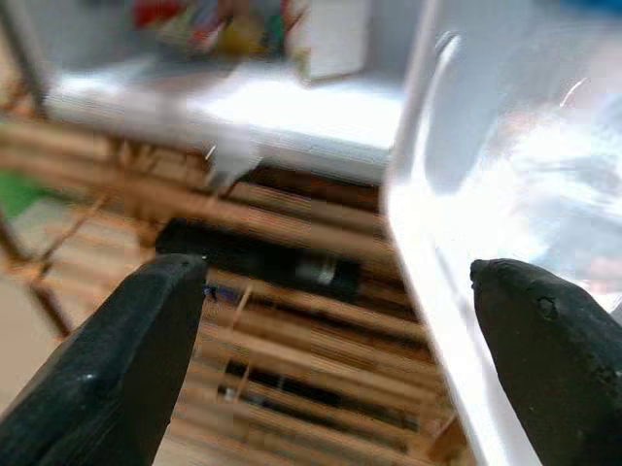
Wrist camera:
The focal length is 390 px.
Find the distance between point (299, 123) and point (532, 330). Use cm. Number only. 26.8
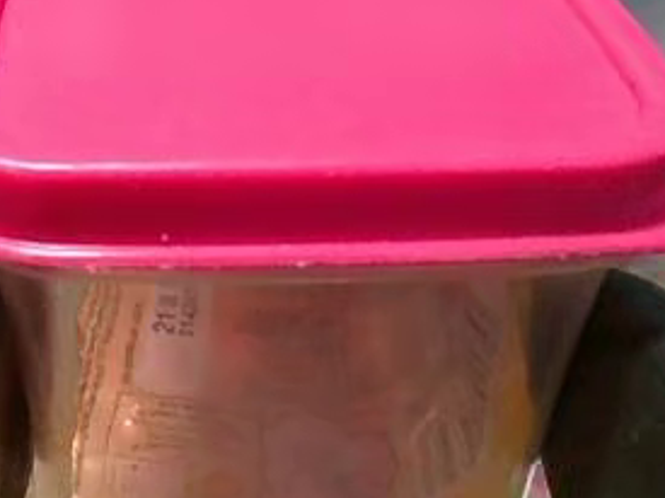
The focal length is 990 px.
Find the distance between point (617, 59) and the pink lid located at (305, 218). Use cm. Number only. 3.3
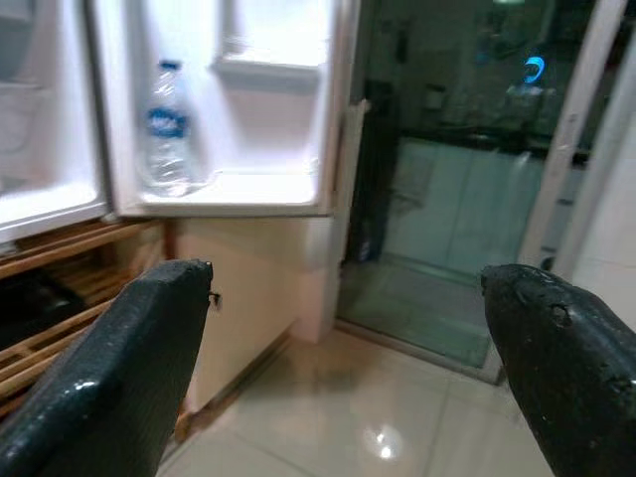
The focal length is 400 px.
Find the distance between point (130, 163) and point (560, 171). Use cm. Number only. 100.3
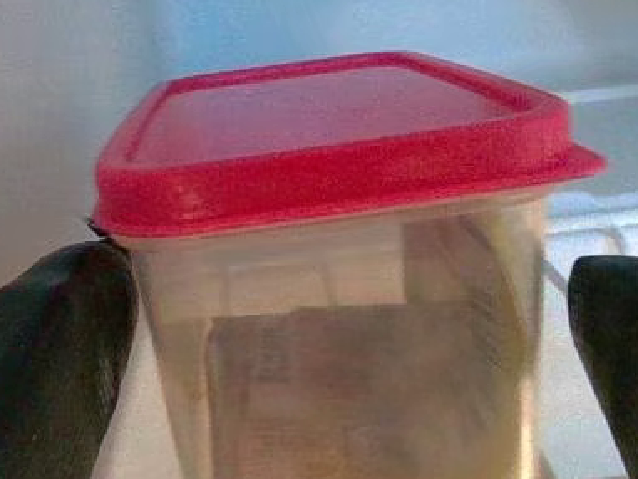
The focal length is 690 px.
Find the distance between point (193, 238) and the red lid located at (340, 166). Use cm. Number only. 1.9
